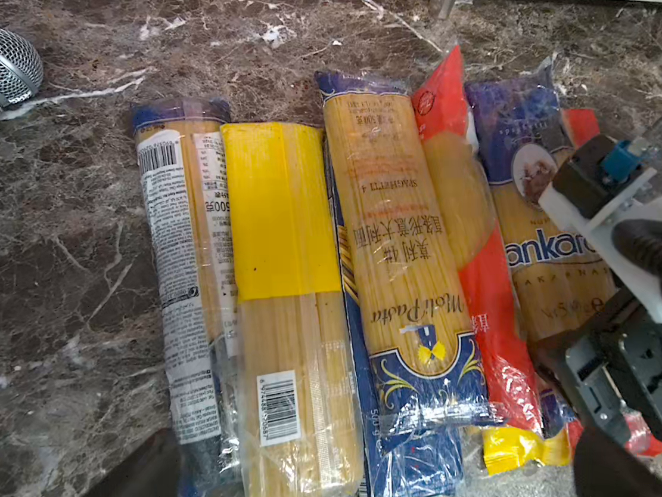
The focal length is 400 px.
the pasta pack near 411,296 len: 0.25 meters
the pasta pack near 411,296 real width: 0.07 meters
